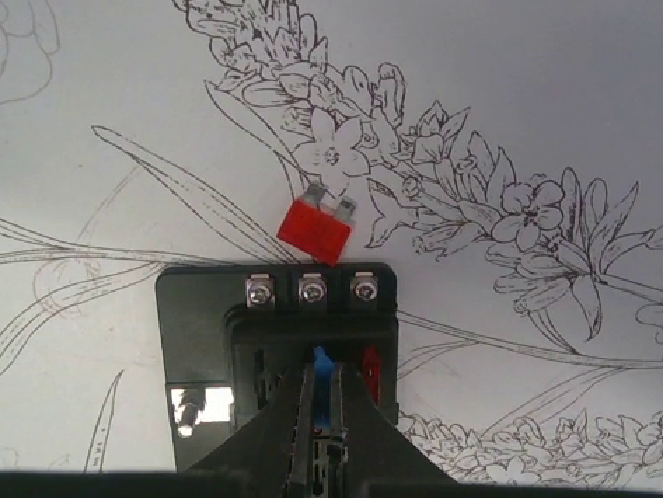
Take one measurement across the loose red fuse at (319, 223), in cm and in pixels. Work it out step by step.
True span ≈ 1.9 cm
Opposite edges: (288, 208), (348, 238)
Span in pixels = sqrt((348 - 288)^2 + (238 - 208)^2) = 67 px
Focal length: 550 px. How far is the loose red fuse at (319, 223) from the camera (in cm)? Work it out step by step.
Distance = focal length * true span / span in pixels = 550 * 1.9 / 67 = 15.6 cm
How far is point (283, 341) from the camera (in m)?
0.155
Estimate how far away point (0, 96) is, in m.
0.143
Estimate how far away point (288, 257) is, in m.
0.163
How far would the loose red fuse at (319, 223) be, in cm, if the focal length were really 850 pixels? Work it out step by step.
Distance = focal length * true span / span in pixels = 850 * 1.9 / 67 = 24.1 cm
